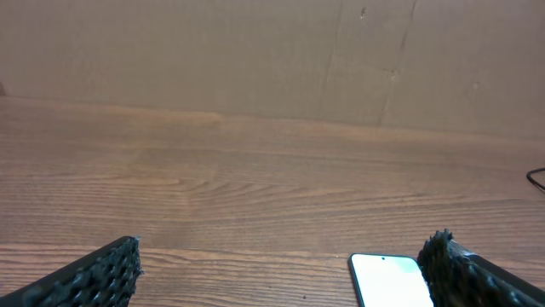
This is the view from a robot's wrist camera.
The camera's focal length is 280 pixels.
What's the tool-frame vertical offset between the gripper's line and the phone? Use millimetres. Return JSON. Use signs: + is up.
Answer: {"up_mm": -167}
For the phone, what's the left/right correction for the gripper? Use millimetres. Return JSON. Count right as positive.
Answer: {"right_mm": 118}
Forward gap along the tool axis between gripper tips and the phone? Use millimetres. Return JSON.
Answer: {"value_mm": 118}
